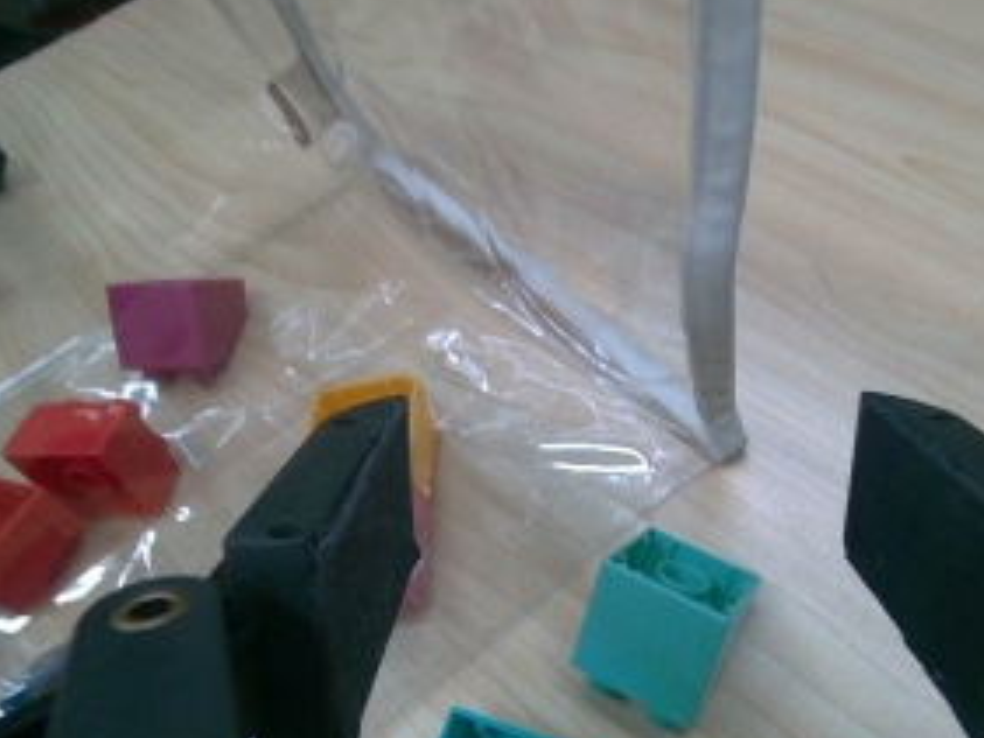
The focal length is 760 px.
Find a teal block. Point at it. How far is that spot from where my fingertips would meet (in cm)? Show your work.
Where the fingertips would meet: at (626, 436), depth ≈ 11.2 cm
Teal block: at (674, 596), depth ≈ 16.6 cm
Forward = object depth - fingertip depth = 16.6 - 11.2 = 5.4 cm
Right of the fingertips ≈ 1.5 cm
Down from the fingertips ≈ 3.8 cm
Straight-line distance = √(forward² + right² + down²) = √(5.4² + 1.5² + 3.8²) = 6.8 cm
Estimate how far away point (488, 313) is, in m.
0.26
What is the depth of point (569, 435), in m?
0.23
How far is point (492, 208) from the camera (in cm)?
29.1
